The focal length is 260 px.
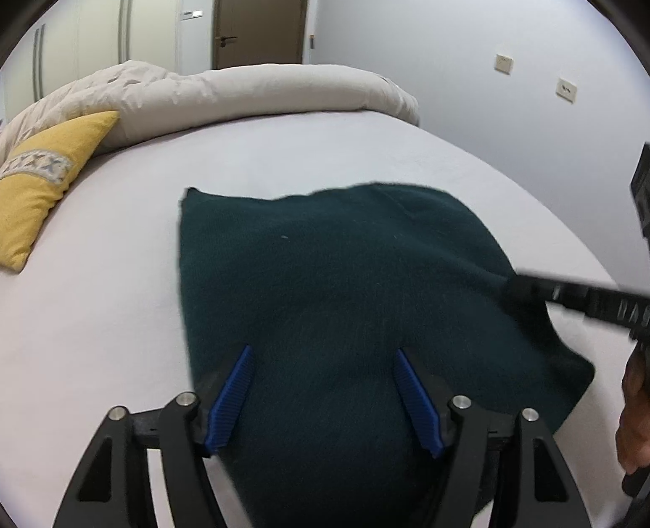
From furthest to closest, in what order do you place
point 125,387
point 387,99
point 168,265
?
point 387,99 > point 168,265 > point 125,387

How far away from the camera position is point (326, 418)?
11.3 centimetres

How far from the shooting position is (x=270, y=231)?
190 millimetres

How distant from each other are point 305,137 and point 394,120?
284mm

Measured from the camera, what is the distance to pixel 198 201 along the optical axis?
235 mm

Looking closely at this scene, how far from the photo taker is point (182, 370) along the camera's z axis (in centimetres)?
13.3

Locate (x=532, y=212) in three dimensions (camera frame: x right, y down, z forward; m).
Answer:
(0.333, -0.090, 0.311)

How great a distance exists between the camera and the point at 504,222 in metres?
0.275

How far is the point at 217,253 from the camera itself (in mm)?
181

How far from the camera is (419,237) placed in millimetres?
198

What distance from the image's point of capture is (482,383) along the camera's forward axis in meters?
0.127

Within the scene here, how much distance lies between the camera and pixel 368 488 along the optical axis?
8.7cm

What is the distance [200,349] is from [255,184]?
20.6 cm

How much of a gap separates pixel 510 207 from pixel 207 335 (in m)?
0.406

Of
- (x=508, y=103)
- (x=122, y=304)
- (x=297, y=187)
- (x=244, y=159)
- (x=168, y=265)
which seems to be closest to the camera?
(x=122, y=304)

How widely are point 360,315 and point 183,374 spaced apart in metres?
0.115

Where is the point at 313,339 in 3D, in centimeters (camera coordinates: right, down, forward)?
(-0.7, 4.2, 14.0)

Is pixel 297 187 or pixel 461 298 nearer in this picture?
pixel 461 298

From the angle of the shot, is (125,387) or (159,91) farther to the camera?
(159,91)

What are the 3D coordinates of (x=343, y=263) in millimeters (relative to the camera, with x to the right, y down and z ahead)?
(12, 0, 168)

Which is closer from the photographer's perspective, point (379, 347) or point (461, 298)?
point (379, 347)

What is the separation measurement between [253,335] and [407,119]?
0.736 metres

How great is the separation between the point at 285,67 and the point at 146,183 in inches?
16.71
